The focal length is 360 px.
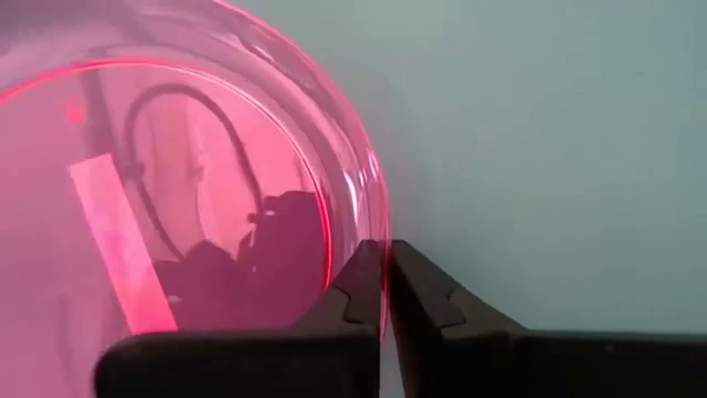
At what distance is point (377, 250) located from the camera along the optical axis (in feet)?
0.30

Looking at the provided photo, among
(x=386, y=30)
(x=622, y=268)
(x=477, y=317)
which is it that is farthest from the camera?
(x=386, y=30)

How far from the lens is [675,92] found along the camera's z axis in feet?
0.34

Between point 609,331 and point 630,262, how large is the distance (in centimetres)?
2.1

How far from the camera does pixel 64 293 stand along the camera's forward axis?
14.0 centimetres

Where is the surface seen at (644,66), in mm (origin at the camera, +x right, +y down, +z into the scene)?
(89, -40, 107)

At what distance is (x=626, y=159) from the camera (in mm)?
107

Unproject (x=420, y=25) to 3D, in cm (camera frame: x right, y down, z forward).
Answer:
(2.5, -6.3, 12.9)

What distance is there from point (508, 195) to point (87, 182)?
15.8 centimetres

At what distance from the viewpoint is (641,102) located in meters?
0.11

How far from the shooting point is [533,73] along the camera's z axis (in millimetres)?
116

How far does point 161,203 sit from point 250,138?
0.04 meters

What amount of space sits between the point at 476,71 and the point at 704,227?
0.08 meters

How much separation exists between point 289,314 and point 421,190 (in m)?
0.07

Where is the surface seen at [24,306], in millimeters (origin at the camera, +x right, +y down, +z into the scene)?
(-129, 42, 140)

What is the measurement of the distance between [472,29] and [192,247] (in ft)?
0.42

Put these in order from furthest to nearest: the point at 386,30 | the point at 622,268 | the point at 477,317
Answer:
the point at 386,30 → the point at 622,268 → the point at 477,317

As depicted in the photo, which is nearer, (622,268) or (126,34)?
(622,268)

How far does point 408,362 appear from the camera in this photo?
0.283 feet

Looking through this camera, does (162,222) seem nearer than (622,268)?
No

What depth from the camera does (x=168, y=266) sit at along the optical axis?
0.14m

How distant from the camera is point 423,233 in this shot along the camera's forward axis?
0.401ft

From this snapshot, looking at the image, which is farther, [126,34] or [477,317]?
[126,34]
